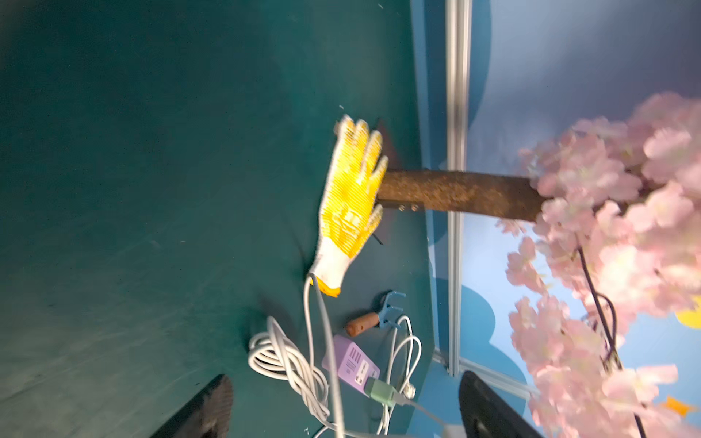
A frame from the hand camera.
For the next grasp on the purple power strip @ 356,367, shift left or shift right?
Right.
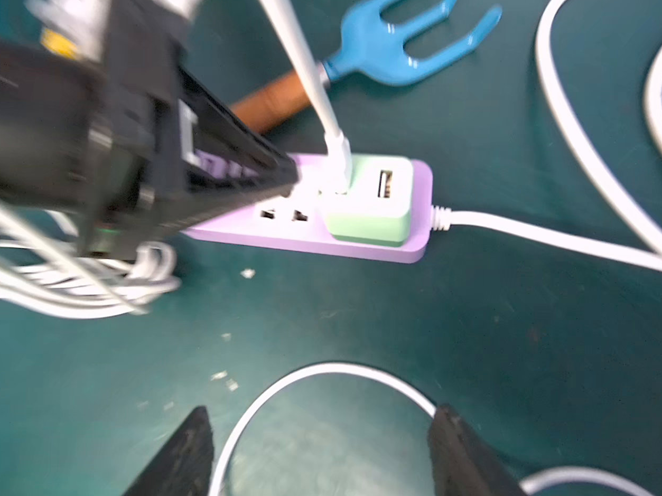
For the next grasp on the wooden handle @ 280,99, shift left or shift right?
Left.
